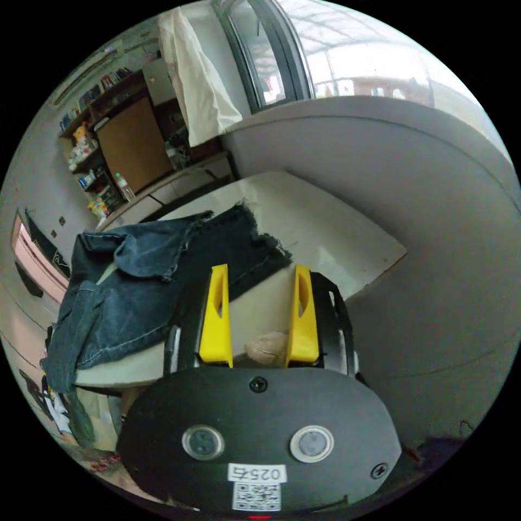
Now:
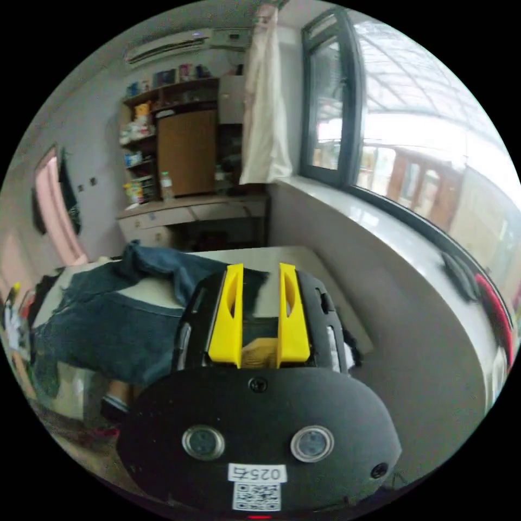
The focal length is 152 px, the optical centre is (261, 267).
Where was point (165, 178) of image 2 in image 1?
[120, 179]
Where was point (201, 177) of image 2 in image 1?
[155, 162]
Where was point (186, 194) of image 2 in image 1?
[146, 184]
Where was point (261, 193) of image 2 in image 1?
[220, 151]
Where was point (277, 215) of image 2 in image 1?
[242, 165]
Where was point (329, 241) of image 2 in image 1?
[298, 146]
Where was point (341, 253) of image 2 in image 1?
[316, 148]
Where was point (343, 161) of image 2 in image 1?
[291, 84]
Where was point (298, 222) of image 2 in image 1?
[262, 153]
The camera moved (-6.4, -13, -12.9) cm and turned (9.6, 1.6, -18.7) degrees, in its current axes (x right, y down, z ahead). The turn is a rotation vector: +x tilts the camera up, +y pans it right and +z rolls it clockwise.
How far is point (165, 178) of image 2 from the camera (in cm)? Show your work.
In image 1: (120, 179)
Lens distortion: too large to triangulate
Depth ≈ 94.9 cm
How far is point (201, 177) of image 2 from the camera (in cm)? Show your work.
In image 1: (155, 162)
Lens distortion: too large to triangulate
Depth ≈ 106.7 cm
